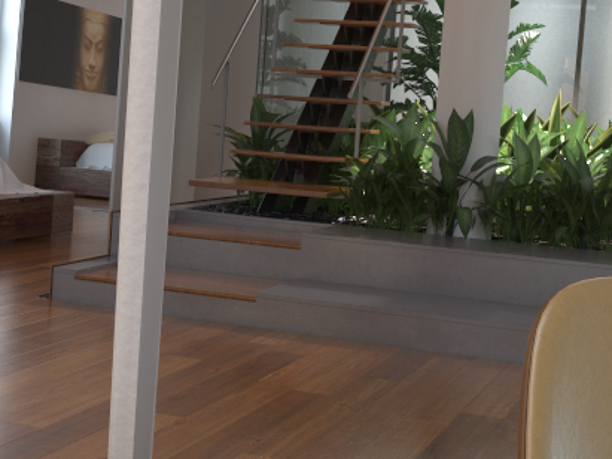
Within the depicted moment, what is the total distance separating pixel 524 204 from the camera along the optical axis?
655cm

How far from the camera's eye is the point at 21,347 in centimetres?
488

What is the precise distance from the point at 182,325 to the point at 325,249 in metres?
0.92

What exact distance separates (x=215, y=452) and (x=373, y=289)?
2514mm

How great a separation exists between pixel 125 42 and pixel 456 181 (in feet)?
15.7

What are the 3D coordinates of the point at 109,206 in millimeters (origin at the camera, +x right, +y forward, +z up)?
(-1601, 10660, 188)

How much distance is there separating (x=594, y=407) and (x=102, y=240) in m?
6.76

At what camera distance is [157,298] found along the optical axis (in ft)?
9.53

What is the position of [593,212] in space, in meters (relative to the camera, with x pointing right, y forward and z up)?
(1.36, 6.45, 0.08)

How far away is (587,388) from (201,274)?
14.3 feet

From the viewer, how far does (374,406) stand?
4.42 m

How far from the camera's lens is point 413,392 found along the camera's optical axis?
15.4 ft

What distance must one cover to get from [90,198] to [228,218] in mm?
3971

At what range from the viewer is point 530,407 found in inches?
78.5

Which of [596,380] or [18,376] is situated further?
[18,376]

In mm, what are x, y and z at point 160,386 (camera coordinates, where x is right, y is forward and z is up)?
(-492, 4430, -528)

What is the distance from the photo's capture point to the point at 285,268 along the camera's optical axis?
631cm

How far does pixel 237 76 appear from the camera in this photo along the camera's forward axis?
1175 centimetres

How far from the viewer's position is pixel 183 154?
1094 cm
